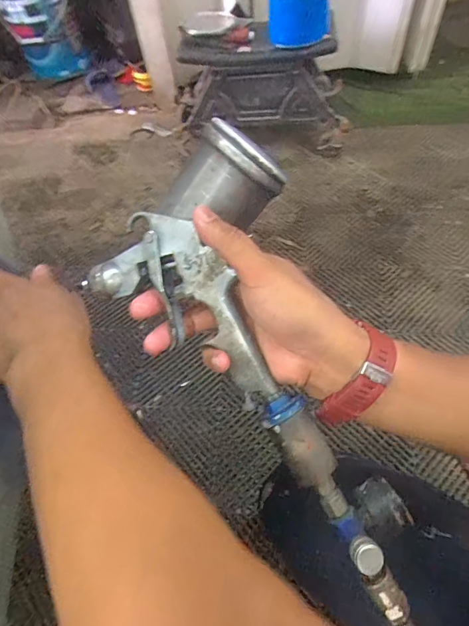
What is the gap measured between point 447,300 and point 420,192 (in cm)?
38.9

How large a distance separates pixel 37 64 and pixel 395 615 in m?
1.999

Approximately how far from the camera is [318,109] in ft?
3.880

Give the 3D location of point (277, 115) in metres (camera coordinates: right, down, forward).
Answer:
(0.135, -0.625, 1.233)

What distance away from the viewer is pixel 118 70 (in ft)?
5.079

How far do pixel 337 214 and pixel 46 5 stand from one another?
1.353 metres

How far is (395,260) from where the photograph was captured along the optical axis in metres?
1.107

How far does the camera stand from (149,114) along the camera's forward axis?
1533 mm

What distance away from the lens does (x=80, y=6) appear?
153.0 centimetres

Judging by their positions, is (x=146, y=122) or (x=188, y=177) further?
(x=146, y=122)

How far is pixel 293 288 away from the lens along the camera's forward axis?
257 millimetres

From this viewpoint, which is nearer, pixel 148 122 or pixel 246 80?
pixel 246 80

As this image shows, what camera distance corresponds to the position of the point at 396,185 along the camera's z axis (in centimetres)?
122.0

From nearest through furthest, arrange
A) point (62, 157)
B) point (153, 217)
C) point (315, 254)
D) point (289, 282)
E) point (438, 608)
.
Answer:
1. point (289, 282)
2. point (153, 217)
3. point (438, 608)
4. point (315, 254)
5. point (62, 157)

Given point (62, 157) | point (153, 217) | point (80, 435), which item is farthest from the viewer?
point (62, 157)

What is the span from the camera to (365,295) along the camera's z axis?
1021mm

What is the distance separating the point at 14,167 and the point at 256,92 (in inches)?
35.37

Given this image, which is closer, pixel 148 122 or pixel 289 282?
pixel 289 282

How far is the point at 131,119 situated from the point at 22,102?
0.492m

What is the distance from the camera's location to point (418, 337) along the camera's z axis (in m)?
0.970

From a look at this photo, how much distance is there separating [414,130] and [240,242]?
4.168 feet

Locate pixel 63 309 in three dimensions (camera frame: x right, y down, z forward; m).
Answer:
(-0.150, -0.003, 0.342)

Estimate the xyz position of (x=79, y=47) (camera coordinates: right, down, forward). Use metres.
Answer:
(-0.644, -1.101, 1.618)
